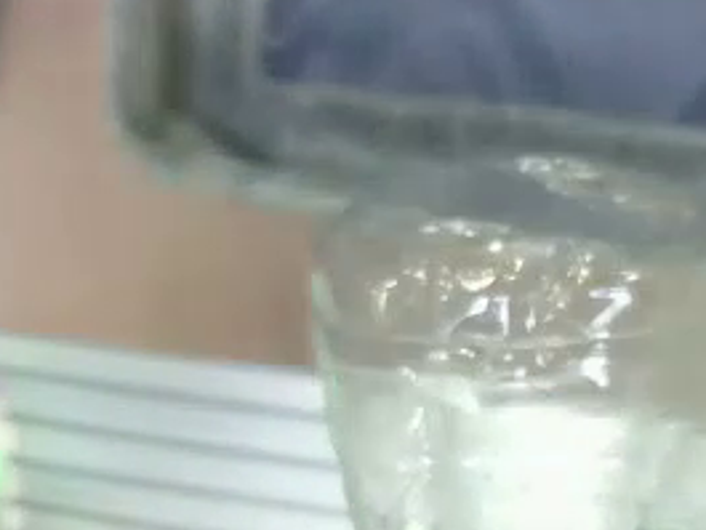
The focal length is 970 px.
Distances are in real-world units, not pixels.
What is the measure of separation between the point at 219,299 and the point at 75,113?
99mm

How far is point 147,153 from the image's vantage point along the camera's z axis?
31.5cm

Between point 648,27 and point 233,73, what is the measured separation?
159 mm

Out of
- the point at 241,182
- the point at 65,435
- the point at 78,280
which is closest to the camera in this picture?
the point at 241,182

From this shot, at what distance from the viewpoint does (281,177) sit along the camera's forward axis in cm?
31.8

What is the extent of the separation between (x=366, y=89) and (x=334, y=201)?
0.252 feet

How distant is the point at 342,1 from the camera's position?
14.39 inches

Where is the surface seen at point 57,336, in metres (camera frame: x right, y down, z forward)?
(-0.132, 0.030, 0.419)

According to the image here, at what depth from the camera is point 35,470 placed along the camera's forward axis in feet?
1.965

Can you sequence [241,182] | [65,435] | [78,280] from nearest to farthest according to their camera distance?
1. [241,182]
2. [78,280]
3. [65,435]

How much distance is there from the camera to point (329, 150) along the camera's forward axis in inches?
14.66

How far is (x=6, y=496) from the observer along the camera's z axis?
0.597 meters

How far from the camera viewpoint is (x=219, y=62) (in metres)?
0.366

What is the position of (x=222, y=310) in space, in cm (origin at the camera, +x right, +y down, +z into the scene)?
(-5.5, 1.8, 40.6)

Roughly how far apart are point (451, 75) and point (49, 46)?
0.167 metres

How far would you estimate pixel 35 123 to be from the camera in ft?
1.304

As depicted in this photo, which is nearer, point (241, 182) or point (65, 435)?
point (241, 182)

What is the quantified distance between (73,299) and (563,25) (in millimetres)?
233

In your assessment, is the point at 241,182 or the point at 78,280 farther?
the point at 78,280

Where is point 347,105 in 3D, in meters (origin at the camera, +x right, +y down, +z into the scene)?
(-0.003, -0.061, 0.373)

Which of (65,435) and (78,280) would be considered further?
(65,435)

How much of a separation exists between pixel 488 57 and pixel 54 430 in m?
0.378

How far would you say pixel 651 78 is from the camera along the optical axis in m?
0.356
